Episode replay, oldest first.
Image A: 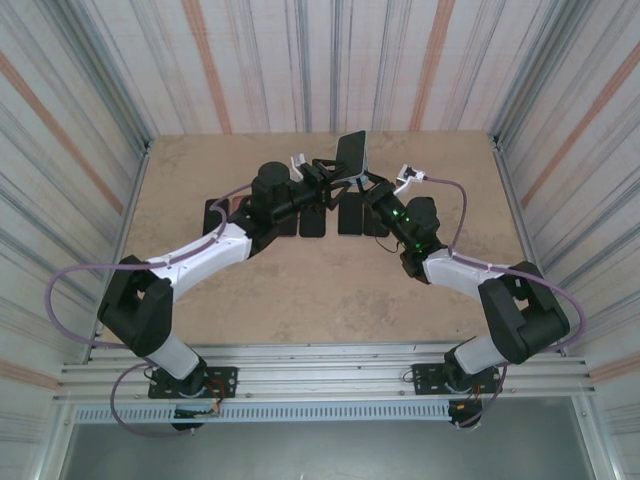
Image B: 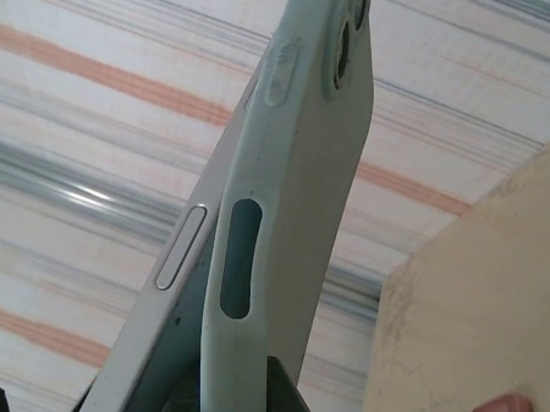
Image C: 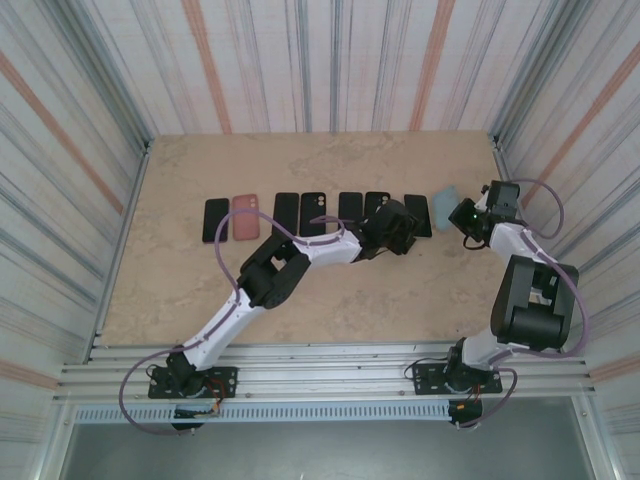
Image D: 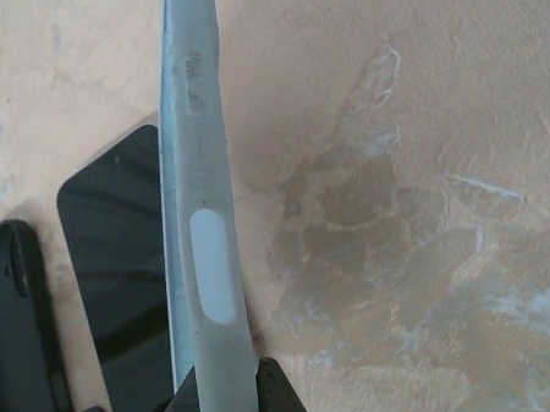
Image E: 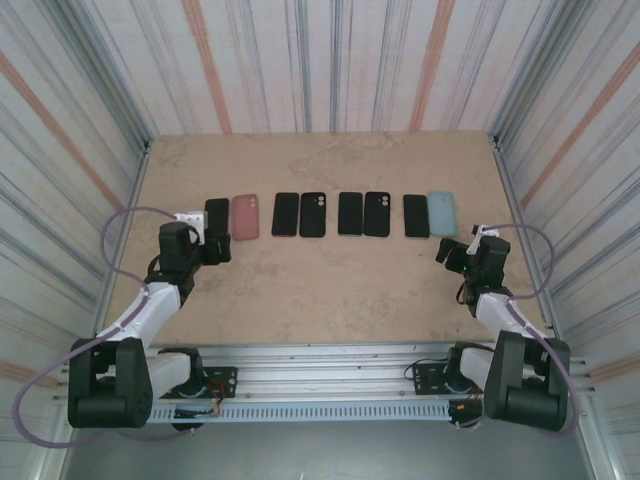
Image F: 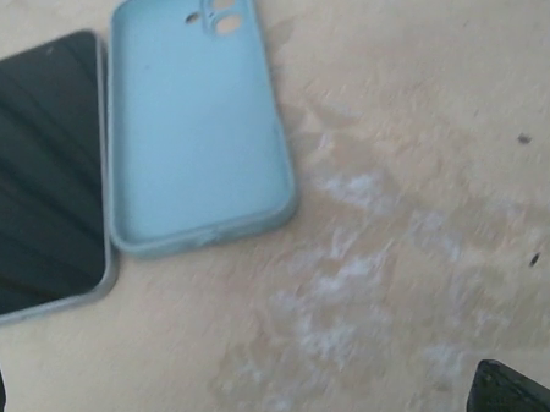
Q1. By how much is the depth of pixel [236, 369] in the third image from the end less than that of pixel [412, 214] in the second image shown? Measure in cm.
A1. 61.8 cm

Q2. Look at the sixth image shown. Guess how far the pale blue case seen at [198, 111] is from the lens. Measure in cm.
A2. about 21.2 cm

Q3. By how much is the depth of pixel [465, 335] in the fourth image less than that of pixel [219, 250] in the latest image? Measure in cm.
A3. 2.8 cm

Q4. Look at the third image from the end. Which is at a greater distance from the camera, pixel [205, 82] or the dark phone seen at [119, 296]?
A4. the dark phone seen at [119, 296]

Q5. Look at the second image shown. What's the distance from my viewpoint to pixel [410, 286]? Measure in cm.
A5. about 73.0 cm

